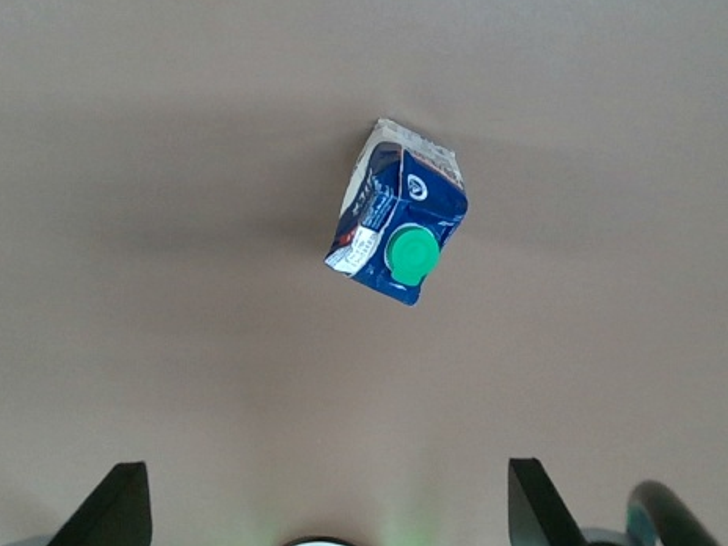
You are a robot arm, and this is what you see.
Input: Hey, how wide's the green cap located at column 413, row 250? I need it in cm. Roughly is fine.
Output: 3 cm.
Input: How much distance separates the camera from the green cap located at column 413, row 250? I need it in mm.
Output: 368 mm.
